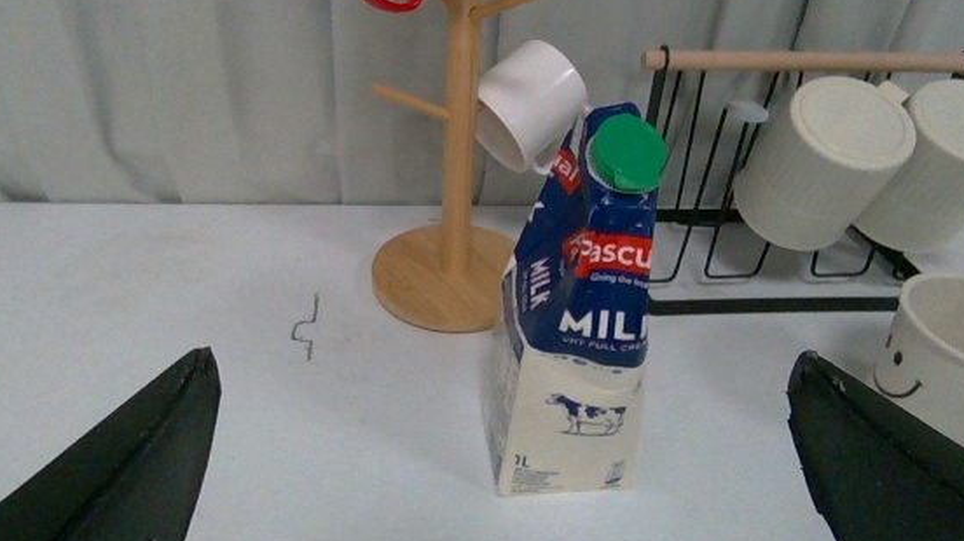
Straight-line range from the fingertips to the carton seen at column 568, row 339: 21 cm.
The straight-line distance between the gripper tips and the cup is 37 cm.
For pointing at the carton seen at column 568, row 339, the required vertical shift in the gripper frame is down.
